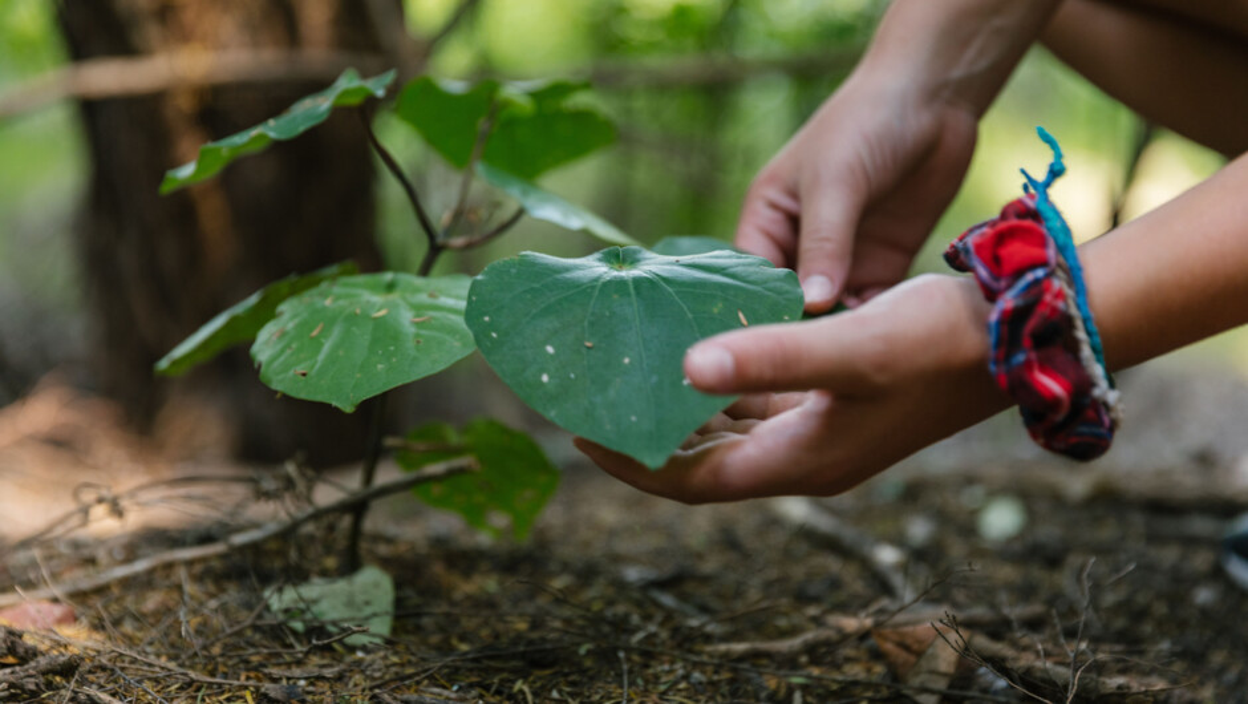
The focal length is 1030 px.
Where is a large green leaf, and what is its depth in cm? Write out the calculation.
Location: (619, 335)
Edges: (481, 351), (799, 316)
Size in pixels = √((799 − 481)² + (351 − 316)²) = 320 px
Physical size ≈ 11.7 cm
Depth = focal length × physical size ÷ size in pixels = 1030 × 11.7 ÷ 320 = 37.7 cm
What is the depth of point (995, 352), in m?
0.362
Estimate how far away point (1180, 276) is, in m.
0.389
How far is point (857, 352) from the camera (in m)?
0.350
